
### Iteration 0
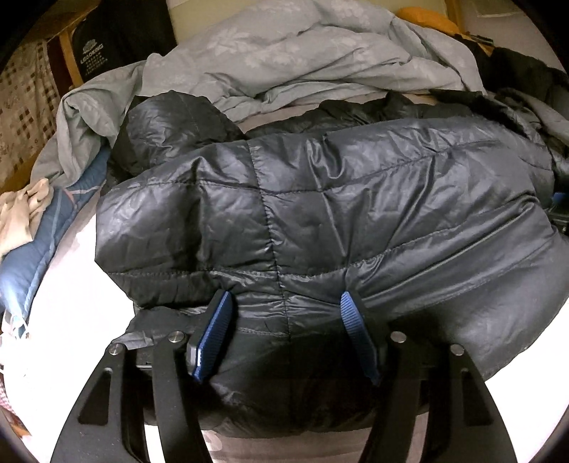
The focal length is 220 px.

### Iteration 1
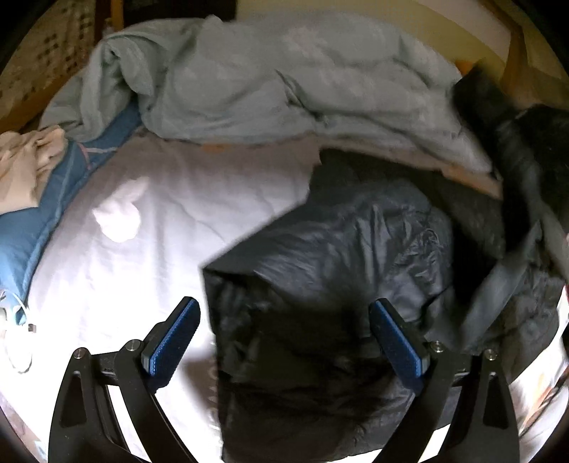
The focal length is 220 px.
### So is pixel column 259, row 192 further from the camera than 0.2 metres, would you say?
Yes

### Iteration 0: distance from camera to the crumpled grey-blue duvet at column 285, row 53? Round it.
~0.34 metres

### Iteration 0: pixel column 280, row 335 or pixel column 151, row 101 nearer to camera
Pixel column 280, row 335

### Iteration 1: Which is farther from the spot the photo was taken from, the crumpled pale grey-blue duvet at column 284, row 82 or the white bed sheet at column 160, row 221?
The crumpled pale grey-blue duvet

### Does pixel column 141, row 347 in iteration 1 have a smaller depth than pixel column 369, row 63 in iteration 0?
Yes

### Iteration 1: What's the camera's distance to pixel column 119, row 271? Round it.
~0.20 metres

